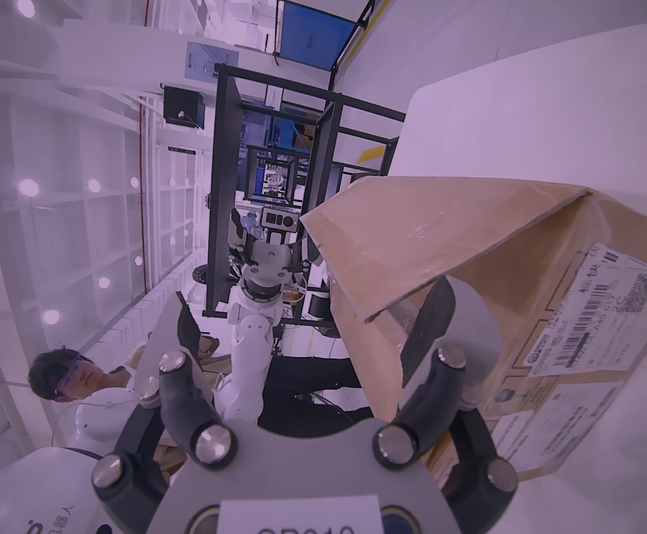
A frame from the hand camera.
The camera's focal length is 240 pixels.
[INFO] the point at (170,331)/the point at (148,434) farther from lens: The point at (170,331)
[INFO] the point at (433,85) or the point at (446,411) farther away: The point at (433,85)
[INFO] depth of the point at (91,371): 816 millimeters
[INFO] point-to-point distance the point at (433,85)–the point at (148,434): 693 millimeters
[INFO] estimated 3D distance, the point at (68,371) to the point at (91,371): 65 millimeters
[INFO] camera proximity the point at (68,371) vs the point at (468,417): The point at (468,417)
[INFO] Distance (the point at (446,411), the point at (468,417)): 18 millimeters
